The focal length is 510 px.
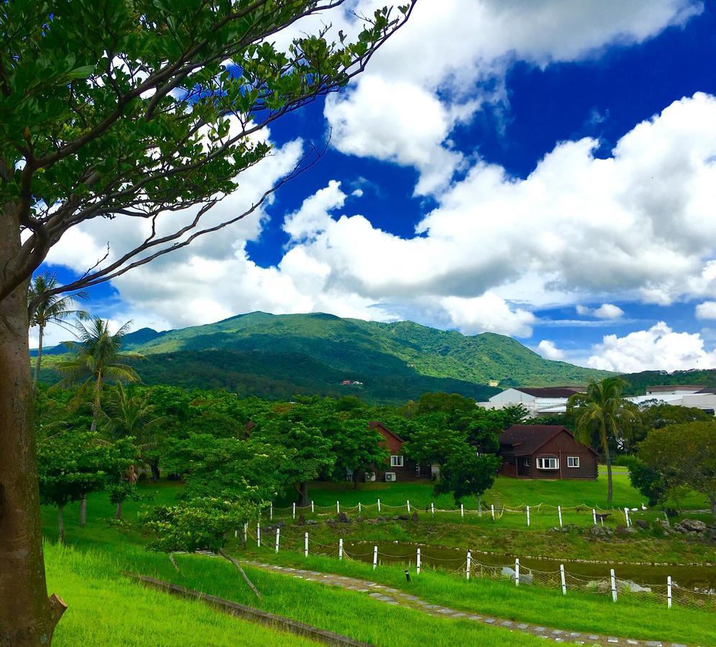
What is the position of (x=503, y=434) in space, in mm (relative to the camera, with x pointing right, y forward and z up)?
(18299, 63594, -13961)

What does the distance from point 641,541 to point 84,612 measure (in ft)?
101

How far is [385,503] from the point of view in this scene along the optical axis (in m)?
43.5

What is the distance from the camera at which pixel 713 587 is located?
22594 mm

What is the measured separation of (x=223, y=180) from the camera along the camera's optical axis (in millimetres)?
8820

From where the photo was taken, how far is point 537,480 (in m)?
53.9

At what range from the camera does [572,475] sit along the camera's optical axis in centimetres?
5591

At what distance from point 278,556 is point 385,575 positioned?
6700 millimetres

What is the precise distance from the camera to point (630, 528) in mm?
32906

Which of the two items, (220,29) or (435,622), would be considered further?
(435,622)

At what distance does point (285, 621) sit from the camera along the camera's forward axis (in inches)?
473

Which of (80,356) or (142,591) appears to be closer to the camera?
(142,591)

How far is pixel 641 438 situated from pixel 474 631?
194 feet

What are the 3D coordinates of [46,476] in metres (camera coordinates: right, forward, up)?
(-12.29, 19.95, -6.02)

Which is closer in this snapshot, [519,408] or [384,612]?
[384,612]

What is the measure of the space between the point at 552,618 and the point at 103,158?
17.5 m

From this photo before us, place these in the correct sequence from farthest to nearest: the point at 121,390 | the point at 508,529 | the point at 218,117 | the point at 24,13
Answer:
the point at 121,390 > the point at 508,529 > the point at 218,117 > the point at 24,13

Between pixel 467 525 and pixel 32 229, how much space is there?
33.4 meters

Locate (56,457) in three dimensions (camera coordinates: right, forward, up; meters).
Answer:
(-12.30, 20.64, -5.47)

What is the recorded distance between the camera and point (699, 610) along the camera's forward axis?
1742cm

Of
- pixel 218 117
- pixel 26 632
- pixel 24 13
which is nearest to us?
pixel 24 13

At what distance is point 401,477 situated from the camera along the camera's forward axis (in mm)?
54000

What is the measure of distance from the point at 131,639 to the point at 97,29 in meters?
9.88
